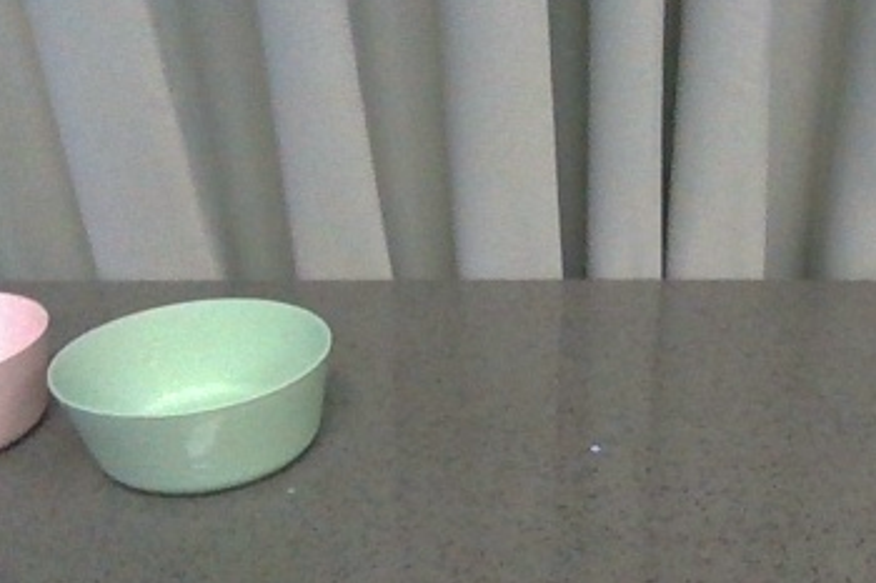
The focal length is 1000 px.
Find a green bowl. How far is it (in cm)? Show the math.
Location: (244, 409)
Edges: (70, 415), (323, 379)
Size in pixels = sqrt((323 - 70)^2 + (415 - 379)^2) = 256 px
Real size ≈ 9.9 cm
Depth = focal length * real size / size in pixels = 1000 * 9.9 / 256 = 38.7 cm
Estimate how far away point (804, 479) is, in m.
0.421
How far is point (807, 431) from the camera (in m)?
0.455
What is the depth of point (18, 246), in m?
0.656
